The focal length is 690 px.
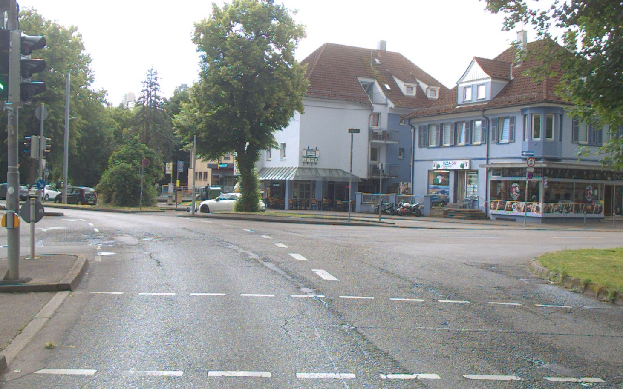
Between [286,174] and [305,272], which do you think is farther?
[286,174]

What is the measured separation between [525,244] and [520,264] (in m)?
8.44

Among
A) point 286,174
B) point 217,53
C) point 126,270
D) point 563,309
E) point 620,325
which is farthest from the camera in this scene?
point 286,174

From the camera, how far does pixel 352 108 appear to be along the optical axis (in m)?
57.6

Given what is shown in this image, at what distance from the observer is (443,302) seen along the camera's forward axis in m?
9.56

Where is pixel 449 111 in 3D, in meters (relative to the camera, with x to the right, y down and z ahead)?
(10.01, -5.76, 50.18)

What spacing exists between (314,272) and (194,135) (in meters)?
26.6

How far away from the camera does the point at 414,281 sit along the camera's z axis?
11822mm

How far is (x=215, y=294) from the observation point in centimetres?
948

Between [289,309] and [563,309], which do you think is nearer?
[289,309]

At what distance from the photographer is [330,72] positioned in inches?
2351

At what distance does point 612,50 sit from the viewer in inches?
550

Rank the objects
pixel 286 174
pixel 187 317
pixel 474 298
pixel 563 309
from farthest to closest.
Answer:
pixel 286 174 → pixel 474 298 → pixel 563 309 → pixel 187 317

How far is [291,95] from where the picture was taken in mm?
33584

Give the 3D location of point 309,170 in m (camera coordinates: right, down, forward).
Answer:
(-0.19, -1.86, 56.25)

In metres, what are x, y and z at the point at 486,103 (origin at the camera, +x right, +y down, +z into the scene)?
(12.01, -5.96, 47.49)

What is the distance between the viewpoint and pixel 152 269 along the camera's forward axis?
12264mm

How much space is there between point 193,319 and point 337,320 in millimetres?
1641

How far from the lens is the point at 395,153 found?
60656 mm

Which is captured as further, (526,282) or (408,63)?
(408,63)

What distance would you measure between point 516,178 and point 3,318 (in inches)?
1616

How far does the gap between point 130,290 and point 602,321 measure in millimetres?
6246

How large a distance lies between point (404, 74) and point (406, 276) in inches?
2121
